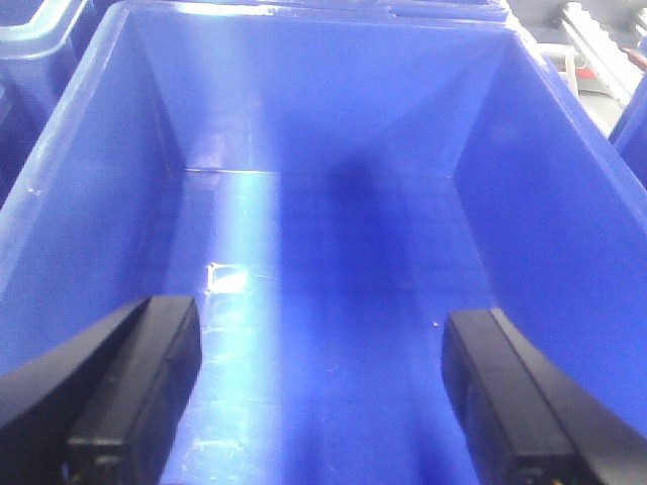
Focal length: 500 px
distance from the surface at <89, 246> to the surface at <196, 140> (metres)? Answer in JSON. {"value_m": 0.206}
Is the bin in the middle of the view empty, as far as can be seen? Yes, no items are visible inside it.
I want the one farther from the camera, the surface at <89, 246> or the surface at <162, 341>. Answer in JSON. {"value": "surface at <89, 246>"}
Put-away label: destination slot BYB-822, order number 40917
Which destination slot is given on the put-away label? BYB-822
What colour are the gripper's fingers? Dark grey or black
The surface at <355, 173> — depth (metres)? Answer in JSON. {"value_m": 0.527}
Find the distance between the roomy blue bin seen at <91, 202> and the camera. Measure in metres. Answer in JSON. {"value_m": 0.311}
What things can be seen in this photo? Blue bins and two dark gripper fingers
